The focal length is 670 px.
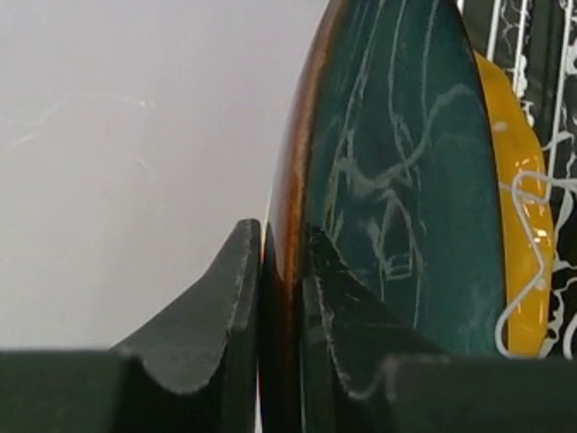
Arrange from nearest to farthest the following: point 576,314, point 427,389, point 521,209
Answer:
point 427,389 < point 521,209 < point 576,314

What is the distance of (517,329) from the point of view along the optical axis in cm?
33.4

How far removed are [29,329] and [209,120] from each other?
0.18 m

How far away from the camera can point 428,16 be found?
22.7 cm

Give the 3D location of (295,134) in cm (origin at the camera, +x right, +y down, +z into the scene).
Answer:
(0.1, -1.6, 12.9)

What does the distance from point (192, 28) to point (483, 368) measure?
1.448 feet

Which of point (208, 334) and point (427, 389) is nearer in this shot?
point (427, 389)

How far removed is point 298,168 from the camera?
12.4cm

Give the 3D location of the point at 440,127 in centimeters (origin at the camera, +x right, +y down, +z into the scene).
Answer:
(5.5, -3.2, 23.7)

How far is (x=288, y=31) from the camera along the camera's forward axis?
50.9 centimetres

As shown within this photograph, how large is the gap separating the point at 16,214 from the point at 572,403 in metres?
0.38

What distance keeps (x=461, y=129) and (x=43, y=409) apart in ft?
0.75

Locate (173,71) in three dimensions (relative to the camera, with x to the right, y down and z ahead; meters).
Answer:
(-0.077, -0.098, 0.442)

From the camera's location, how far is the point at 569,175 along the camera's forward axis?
37.1cm

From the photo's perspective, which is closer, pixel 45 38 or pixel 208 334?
pixel 208 334

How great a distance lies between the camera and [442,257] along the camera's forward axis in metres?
0.24

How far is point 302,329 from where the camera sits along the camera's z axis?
0.11m

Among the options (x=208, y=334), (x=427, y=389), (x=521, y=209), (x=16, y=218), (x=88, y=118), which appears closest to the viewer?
(x=427, y=389)

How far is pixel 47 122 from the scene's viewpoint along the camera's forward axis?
15.16 inches

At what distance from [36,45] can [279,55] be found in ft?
0.62

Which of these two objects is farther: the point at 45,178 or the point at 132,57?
the point at 132,57

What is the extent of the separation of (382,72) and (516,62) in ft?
0.79

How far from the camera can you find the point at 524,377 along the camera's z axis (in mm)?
35
